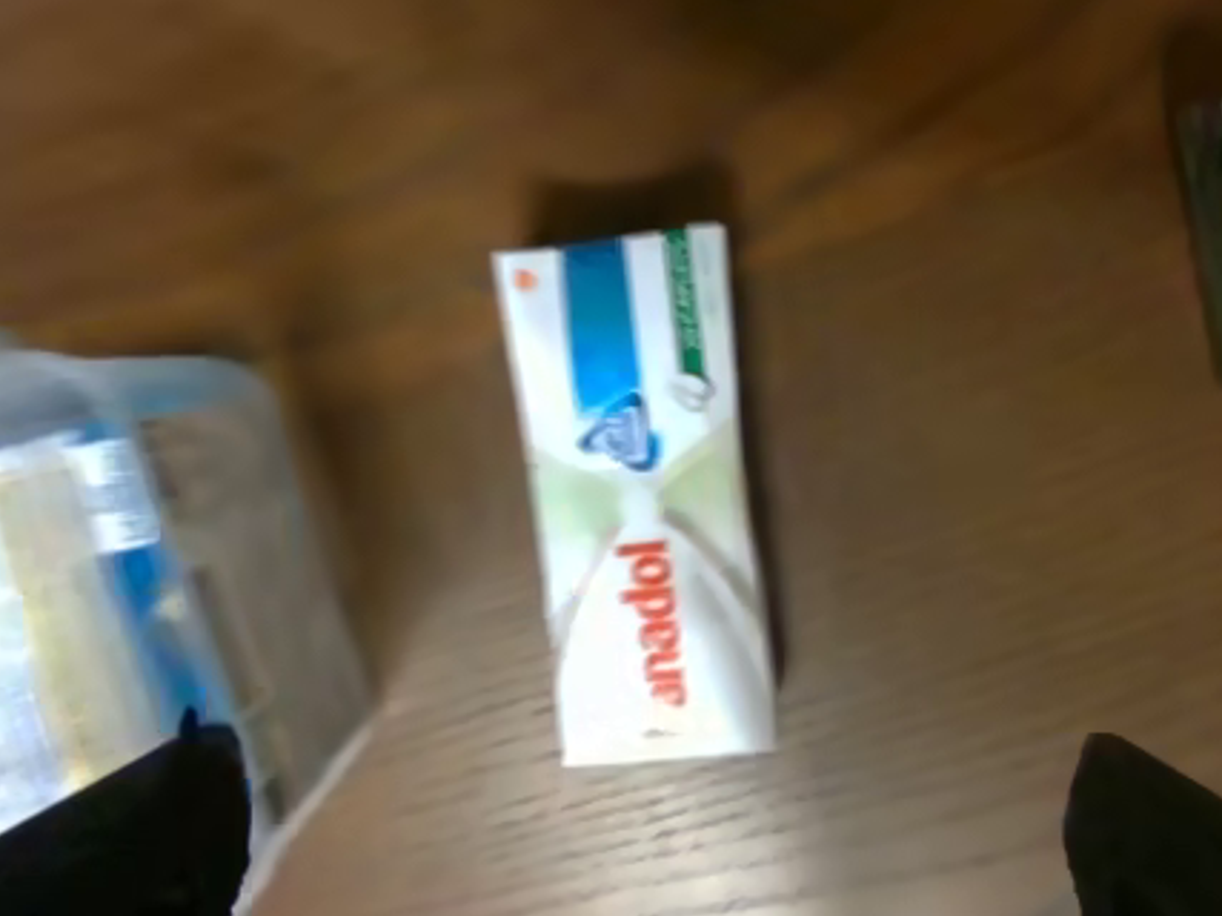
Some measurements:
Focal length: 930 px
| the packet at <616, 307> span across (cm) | 5 |
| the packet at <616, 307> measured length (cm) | 12 |
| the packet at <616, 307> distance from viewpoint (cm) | 20 |
